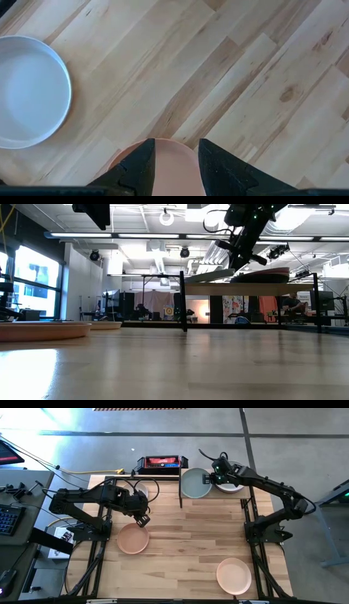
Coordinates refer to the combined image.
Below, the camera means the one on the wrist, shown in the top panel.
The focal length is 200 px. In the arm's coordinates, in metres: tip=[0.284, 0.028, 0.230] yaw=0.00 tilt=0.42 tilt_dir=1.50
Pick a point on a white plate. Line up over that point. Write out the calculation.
White plate: at (15, 90)
Going straight down, the gripper lands at: (163, 134)
Gap right in the picture ≈ -0.257 m
Gap up in the picture ≈ 0.075 m
Picture right, in the arm's axes = (cos(yaw), sin(yaw)) = (cos(0.00), sin(0.00)) = (1.000, 0.000)
Picture up, in the arm's axes = (-sin(yaw), cos(yaw)) = (0.000, 1.000)
Move = gap right × picture right + gap up × picture up = -0.257 × (1.000, 0.000) + 0.075 × (0.000, 1.000) = (-0.257, 0.075) m
Target = tip + move = (0.284, 0.028) + (-0.257, 0.075) = (0.027, 0.103) m
Length of the move = √((-0.257)² + 0.075²) = 0.268 m
Lined up to begin with (within 0.02 m)? 0.268 ≥ 0.02, so no
